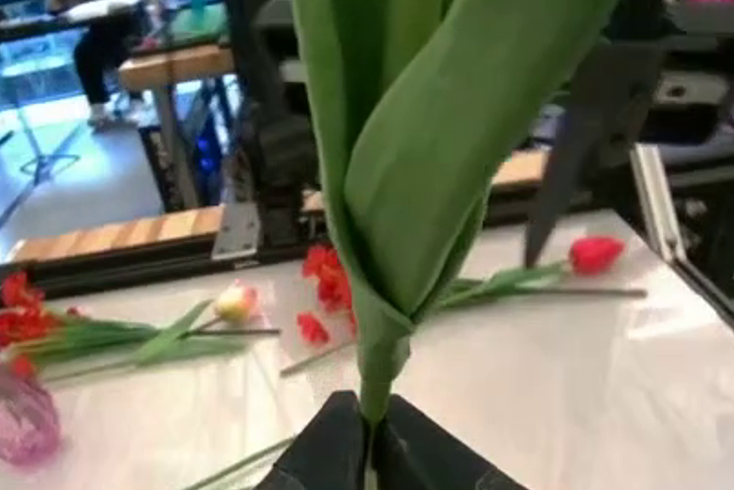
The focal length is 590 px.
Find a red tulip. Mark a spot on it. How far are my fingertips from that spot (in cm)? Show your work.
Where the fingertips would meet: at (368, 423), depth: about 11.0 cm
Red tulip: at (596, 250), depth: about 54.5 cm
Ahead = object depth - fingertip depth = 54.5 - 11.0 = 43.5 cm
Right of the fingertips: about 25.2 cm
Down from the fingertips: about -8.4 cm
Straight-line distance = sqrt(ahead^2 + right^2 + down^2) = sqrt(43.5^2 + 25.2^2 + (-8.4)^2) = 51.0 cm
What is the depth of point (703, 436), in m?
0.389
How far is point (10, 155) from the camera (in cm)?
398.3
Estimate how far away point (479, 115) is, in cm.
7.1
